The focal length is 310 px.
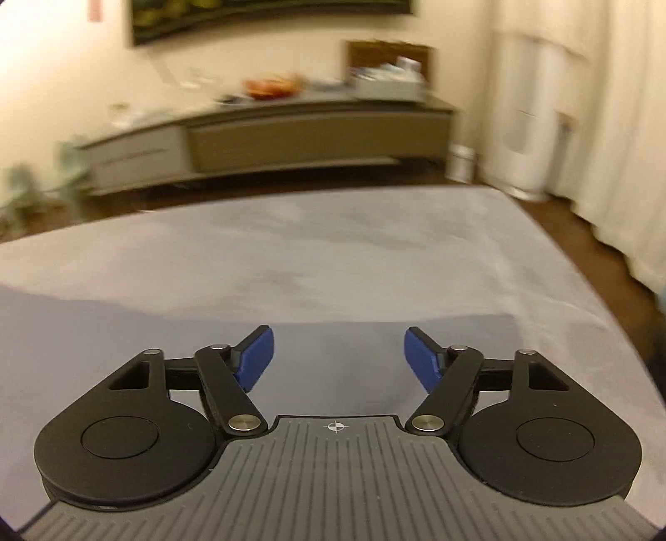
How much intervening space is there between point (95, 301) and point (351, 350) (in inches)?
12.06

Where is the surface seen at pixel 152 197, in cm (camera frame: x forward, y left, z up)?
(143.1, 101.9, 37.4)

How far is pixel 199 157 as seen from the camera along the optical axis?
1.216 metres

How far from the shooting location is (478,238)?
0.361 m

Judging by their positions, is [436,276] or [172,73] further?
[172,73]

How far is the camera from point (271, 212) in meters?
0.412

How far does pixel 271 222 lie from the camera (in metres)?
0.395

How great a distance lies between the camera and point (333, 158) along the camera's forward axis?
4.206ft

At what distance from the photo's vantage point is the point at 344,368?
0.766 ft

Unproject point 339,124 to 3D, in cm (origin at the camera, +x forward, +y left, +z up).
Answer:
(118.3, 0.3, 58.5)

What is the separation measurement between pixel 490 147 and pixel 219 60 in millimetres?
1486

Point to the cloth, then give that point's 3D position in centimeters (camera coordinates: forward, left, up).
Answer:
(166, 328), at (26.2, 16.8, -6.0)

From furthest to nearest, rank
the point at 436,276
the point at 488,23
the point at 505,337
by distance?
the point at 488,23 > the point at 436,276 > the point at 505,337

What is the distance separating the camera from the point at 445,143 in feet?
4.125

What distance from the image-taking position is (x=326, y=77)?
136.8 centimetres

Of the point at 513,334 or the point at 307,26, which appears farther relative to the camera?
the point at 307,26

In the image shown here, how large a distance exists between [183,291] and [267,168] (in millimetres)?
1097

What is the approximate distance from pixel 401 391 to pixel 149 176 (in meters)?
1.520
